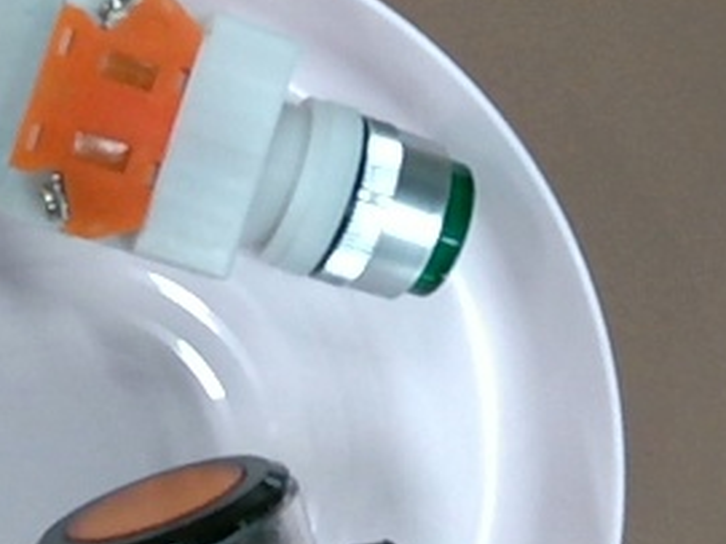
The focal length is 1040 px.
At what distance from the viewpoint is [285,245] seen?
15.3 cm

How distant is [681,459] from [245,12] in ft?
0.389

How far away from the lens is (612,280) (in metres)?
0.198

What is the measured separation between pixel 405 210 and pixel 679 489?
0.088 metres

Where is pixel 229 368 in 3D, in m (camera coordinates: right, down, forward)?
(-0.022, 0.016, 0.172)

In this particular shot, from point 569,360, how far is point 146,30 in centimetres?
9.0

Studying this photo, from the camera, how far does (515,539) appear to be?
184mm

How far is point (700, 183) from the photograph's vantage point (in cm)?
20.2

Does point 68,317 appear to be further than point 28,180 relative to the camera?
Yes

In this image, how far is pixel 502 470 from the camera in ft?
0.604

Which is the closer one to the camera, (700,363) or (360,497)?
(360,497)

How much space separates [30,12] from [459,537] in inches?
4.42

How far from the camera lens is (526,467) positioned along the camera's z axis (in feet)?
0.603

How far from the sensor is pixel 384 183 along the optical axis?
0.155 m

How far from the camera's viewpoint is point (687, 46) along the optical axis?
199mm

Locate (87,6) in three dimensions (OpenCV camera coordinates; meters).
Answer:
(-0.040, -0.038, 0.146)

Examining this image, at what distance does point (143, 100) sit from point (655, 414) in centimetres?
11.6

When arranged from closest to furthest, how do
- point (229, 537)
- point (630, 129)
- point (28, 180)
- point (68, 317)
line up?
point (229, 537), point (28, 180), point (68, 317), point (630, 129)

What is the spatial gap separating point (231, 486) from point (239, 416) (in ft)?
0.137

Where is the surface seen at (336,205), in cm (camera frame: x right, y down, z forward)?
(-0.4, -1.0, 15.3)

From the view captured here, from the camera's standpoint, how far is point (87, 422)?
16.7cm

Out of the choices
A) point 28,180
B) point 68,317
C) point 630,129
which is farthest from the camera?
point 630,129

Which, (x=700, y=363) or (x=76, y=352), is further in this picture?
(x=700, y=363)
